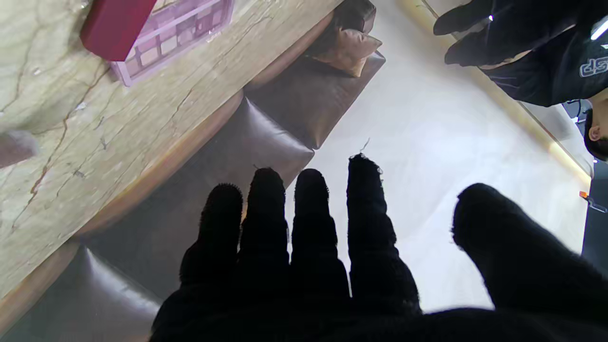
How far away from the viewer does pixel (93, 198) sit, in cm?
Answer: 35.9 centimetres
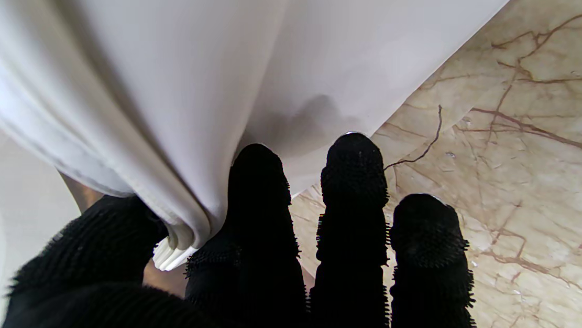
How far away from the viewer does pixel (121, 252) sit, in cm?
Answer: 7.5 centimetres
